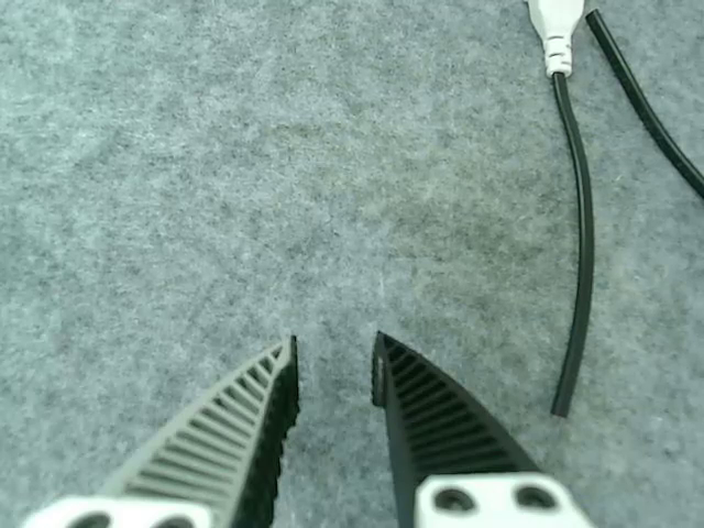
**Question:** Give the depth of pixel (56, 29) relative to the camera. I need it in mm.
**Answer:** 173mm from the camera.

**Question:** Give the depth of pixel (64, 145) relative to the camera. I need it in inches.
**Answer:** The camera is 6.4in from pixel (64, 145).

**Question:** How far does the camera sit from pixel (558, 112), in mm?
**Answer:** Estimated at 191mm.

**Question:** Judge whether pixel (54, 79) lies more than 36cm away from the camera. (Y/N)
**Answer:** N.

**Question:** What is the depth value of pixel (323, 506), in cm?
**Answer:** The depth is 14.5cm.

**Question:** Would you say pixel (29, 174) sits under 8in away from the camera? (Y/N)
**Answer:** Y.

